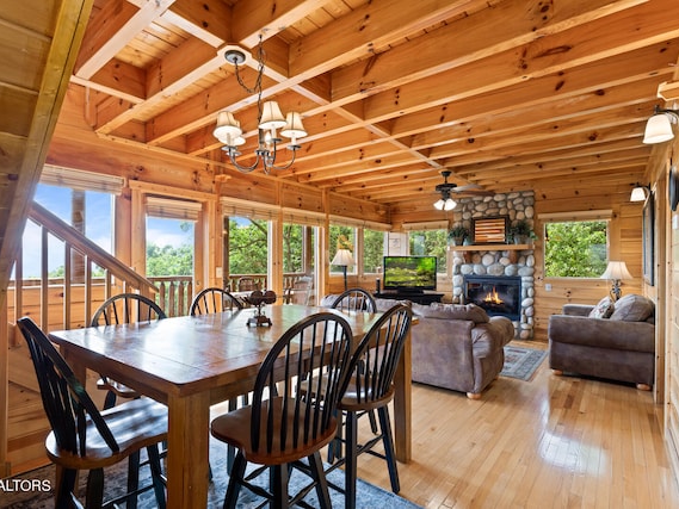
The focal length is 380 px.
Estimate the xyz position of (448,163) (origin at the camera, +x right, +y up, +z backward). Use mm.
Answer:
(1464, 1229, -5159)

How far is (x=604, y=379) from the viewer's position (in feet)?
13.5

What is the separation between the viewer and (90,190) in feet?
11.8

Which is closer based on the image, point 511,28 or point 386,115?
point 511,28

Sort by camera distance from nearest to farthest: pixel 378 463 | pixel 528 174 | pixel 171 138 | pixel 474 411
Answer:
1. pixel 378 463
2. pixel 474 411
3. pixel 171 138
4. pixel 528 174

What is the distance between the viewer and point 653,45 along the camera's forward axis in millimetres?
2509

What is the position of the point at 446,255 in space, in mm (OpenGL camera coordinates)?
(2166, -23, -7716)

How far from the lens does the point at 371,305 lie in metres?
3.01

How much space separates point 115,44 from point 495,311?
262 inches

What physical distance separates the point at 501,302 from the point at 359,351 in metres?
5.97

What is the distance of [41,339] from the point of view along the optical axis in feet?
3.97

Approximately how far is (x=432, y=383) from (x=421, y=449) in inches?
48.9

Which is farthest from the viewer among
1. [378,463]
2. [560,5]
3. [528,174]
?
[528,174]

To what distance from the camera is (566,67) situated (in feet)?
7.87

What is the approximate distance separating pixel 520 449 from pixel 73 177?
4.35 m

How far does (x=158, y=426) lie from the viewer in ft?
4.99

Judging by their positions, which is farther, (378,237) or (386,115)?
(378,237)

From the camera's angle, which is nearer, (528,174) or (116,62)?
(116,62)

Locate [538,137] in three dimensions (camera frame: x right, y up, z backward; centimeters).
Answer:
(199, 117, -385)

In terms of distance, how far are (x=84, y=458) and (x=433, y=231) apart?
733 centimetres

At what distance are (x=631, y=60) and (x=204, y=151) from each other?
3906 millimetres

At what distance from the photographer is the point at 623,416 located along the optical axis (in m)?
3.17

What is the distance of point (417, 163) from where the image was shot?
5.31 m
